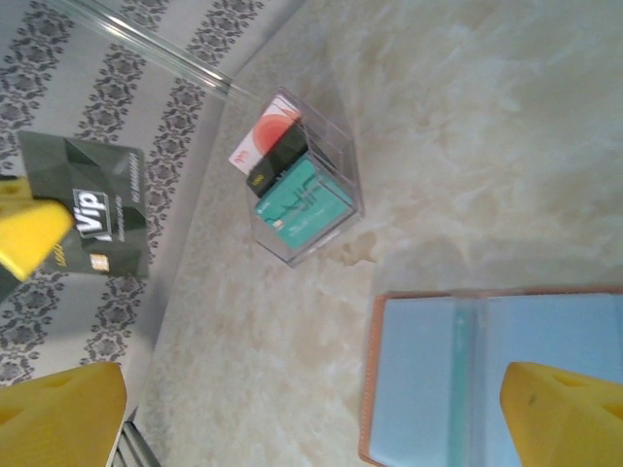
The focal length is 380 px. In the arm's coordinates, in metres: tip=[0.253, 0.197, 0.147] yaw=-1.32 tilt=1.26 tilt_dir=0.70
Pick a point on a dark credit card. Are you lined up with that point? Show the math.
Dark credit card: at (107, 204)
Spot straight below the gripper: (570, 422)
Offset right in the picture ≈ -0.105 m
Offset up in the picture ≈ 0.098 m
Picture right, in the arm's axes = (cos(yaw), sin(yaw)) = (cos(-1.32), sin(-1.32)) = (0.248, -0.969)
Picture up, in the arm's axes = (-sin(yaw), cos(yaw)) = (0.969, 0.248)
Move = offset right × picture right + offset up × picture up = -0.105 × (0.248, -0.969) + 0.098 × (0.969, 0.248) = (0.069, 0.126) m
New position = tip + move = (0.253, 0.197) + (0.069, 0.126) = (0.322, 0.323) m
Distance to move = √(0.069² + 0.126²) = 0.144 m
Lined up (within 0.02 m)? 0.144 ≥ 0.02, so no
